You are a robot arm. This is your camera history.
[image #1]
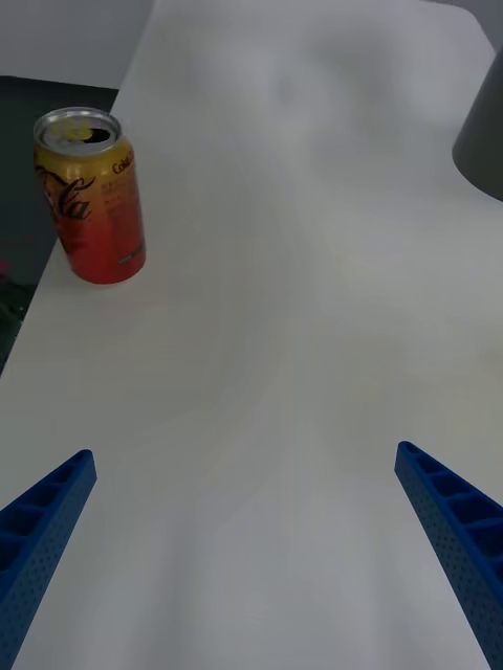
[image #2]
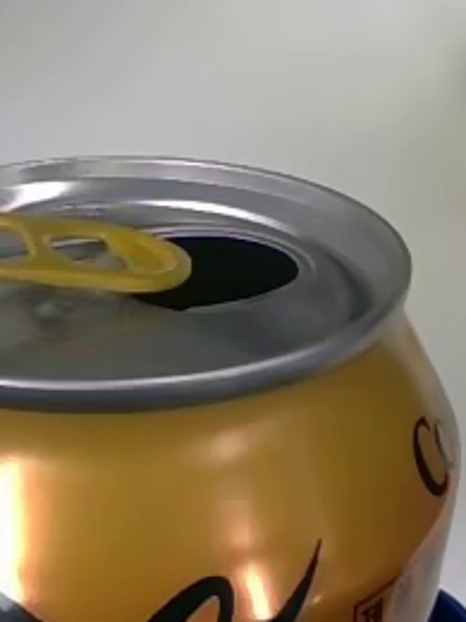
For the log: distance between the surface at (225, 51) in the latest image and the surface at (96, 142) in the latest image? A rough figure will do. 9 cm
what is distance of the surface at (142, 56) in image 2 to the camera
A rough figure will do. 51 cm
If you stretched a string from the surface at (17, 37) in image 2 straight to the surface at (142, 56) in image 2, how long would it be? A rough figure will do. 8 cm
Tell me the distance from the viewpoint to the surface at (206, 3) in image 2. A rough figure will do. 52 cm
